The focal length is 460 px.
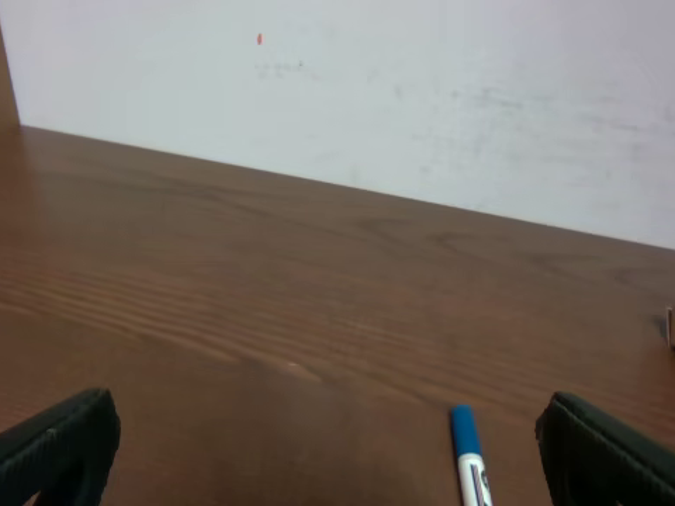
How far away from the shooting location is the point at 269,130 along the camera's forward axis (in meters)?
0.613

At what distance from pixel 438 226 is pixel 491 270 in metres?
0.099

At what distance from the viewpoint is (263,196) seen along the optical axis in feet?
1.887

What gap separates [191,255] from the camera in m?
0.440

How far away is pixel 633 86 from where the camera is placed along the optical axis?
0.521 metres

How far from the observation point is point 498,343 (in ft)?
1.274

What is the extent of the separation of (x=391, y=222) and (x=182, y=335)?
301 millimetres

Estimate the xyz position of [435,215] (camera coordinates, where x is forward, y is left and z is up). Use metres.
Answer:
(0.595, -0.126, 0.048)

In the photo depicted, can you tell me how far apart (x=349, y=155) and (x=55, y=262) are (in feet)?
1.214

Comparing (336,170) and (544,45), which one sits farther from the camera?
(336,170)

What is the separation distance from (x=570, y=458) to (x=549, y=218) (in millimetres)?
587

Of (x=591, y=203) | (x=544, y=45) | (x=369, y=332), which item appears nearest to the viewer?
(x=369, y=332)

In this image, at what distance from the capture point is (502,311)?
1.412 feet

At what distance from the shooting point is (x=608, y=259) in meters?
0.555

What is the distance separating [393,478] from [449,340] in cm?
14.4

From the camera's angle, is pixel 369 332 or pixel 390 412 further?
pixel 369 332

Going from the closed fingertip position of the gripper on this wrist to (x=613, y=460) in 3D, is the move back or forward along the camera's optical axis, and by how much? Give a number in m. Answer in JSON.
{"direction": "back", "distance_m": 0.022}

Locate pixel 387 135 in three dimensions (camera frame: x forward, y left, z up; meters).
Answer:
(0.593, -0.064, 0.152)

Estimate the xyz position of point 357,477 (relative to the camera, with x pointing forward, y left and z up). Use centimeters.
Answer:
(26.4, -1.2, -13.0)

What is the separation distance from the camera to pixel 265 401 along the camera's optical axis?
30.1cm

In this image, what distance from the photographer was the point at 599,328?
0.431 meters

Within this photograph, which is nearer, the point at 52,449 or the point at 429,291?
the point at 52,449

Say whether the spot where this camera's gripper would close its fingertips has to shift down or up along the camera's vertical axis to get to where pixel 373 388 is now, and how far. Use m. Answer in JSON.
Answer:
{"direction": "down", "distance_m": 0.062}

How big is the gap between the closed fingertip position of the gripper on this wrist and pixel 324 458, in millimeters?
196

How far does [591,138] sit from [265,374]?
0.482 m

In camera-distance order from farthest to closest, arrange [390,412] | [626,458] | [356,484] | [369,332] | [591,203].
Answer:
[591,203] → [369,332] → [390,412] → [356,484] → [626,458]

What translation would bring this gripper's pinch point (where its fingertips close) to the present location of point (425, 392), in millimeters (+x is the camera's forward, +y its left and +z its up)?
(233, -66, -66)
